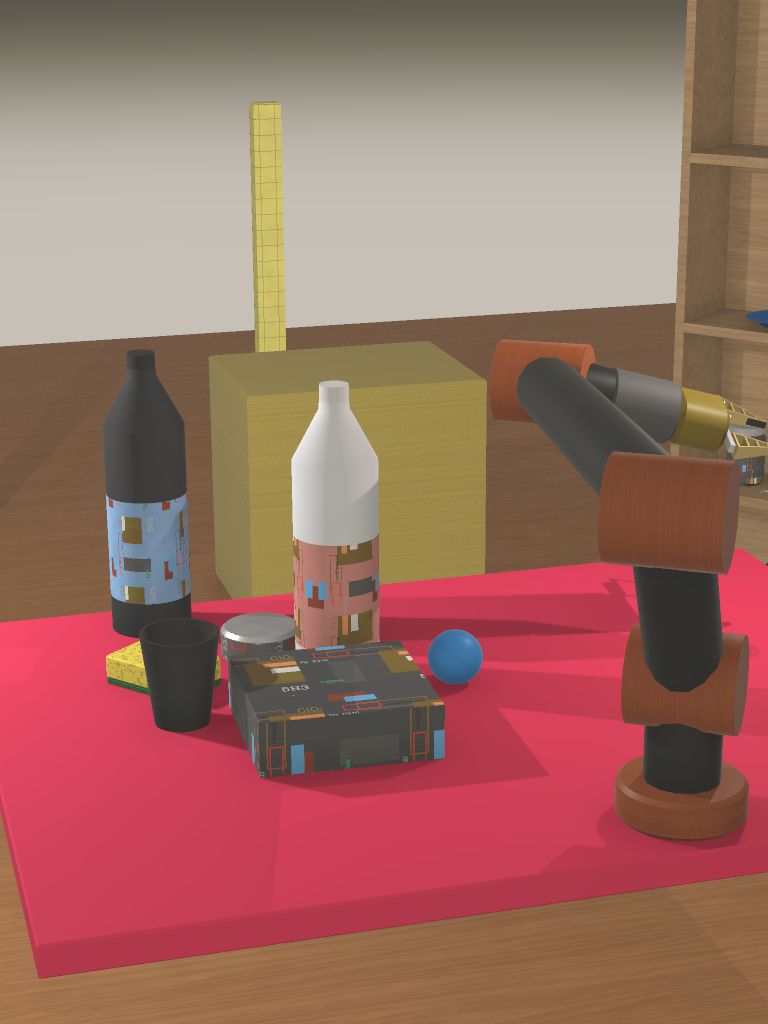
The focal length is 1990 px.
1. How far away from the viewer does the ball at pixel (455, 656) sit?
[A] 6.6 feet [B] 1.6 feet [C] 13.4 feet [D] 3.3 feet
[A]
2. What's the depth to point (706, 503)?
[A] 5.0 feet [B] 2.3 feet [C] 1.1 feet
[A]
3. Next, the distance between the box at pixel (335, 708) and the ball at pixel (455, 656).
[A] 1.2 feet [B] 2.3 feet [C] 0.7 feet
[C]
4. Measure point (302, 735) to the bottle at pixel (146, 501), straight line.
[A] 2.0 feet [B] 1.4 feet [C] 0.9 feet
[B]
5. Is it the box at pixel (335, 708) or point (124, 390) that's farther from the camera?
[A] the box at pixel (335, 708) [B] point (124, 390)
[B]
